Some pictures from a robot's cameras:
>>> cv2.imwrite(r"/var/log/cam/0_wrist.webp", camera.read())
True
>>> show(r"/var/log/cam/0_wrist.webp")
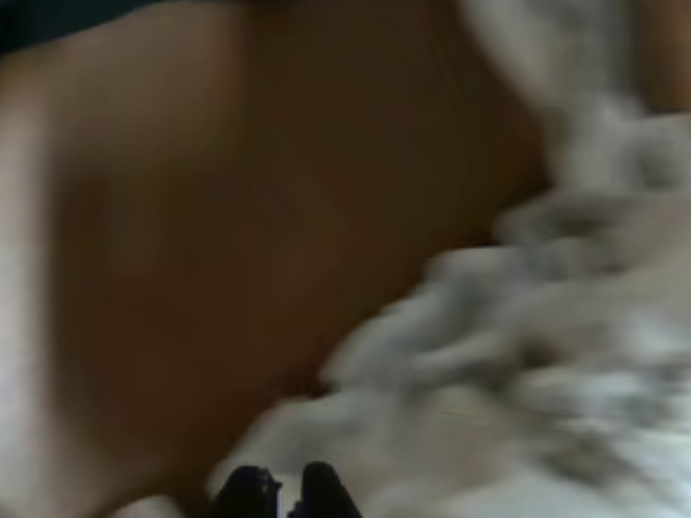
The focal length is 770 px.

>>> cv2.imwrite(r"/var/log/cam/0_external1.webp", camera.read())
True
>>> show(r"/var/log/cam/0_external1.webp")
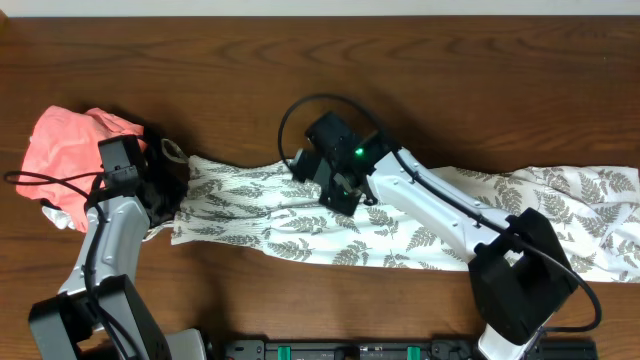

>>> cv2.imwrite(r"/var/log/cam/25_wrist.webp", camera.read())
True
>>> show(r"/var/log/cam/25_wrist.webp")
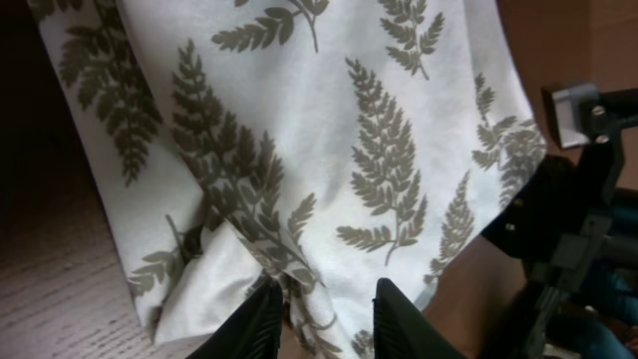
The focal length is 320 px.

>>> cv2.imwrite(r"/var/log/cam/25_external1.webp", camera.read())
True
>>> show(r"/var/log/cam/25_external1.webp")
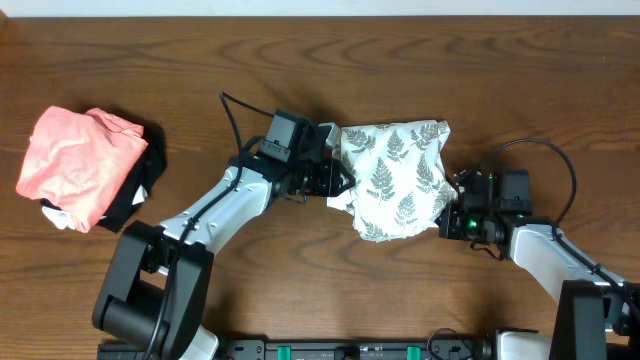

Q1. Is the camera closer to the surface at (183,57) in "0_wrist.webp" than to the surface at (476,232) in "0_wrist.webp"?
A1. Yes

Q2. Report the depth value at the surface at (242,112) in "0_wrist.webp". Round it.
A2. The surface at (242,112) in "0_wrist.webp" lies at roughly 13 centimetres from the camera.

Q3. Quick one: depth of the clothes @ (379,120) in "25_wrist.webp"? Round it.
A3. The range from the camera to the clothes @ (379,120) in "25_wrist.webp" is 14 centimetres.

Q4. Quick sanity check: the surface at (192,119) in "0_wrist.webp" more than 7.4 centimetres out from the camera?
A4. Yes

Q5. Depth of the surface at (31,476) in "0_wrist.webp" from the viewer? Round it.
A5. Measured from the camera, the surface at (31,476) in "0_wrist.webp" is 13 centimetres away.

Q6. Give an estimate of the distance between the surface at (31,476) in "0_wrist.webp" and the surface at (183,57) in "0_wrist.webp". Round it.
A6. As the crow flies, the surface at (31,476) in "0_wrist.webp" to the surface at (183,57) in "0_wrist.webp" is 8 centimetres.

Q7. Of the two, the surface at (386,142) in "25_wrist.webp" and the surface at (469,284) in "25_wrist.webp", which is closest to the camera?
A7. When the surface at (386,142) in "25_wrist.webp" and the surface at (469,284) in "25_wrist.webp" are compared by distance to the camera, the closer is the surface at (386,142) in "25_wrist.webp".

